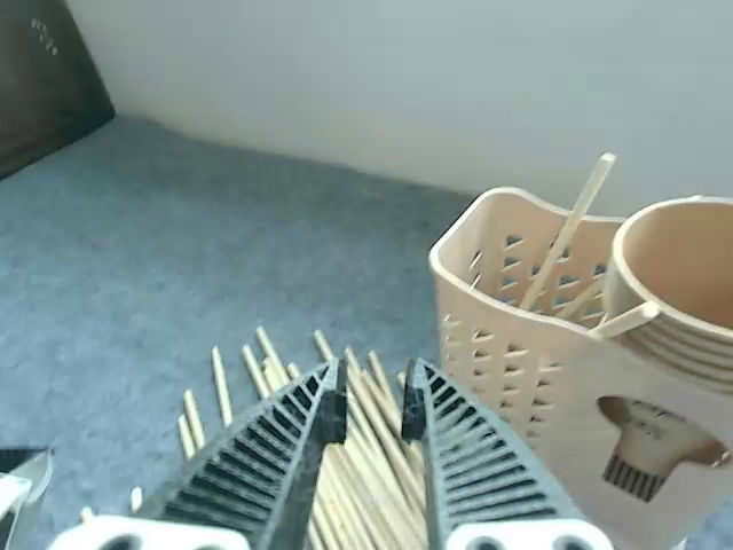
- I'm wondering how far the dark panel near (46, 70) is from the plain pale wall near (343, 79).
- 39.2 cm
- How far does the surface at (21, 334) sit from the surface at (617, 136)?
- 52.7 cm
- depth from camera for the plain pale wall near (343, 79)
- 52.5 cm
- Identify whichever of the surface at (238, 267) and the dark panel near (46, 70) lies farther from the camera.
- The dark panel near (46, 70)
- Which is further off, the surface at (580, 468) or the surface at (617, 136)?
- The surface at (617, 136)
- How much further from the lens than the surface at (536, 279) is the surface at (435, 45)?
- 19.2 cm
